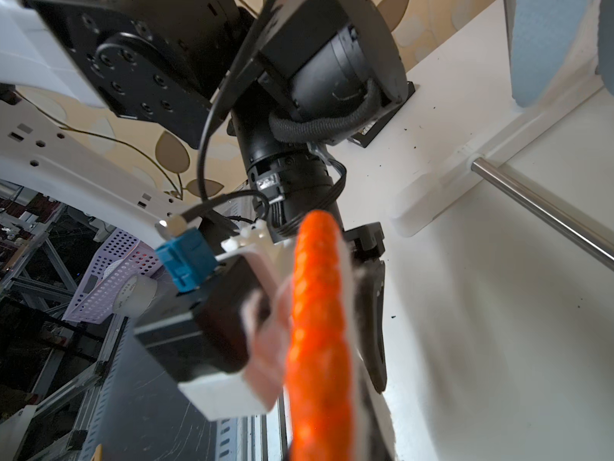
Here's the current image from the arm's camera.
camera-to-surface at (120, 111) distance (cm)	16
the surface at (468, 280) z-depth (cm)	26
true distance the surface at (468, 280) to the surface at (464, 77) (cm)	33
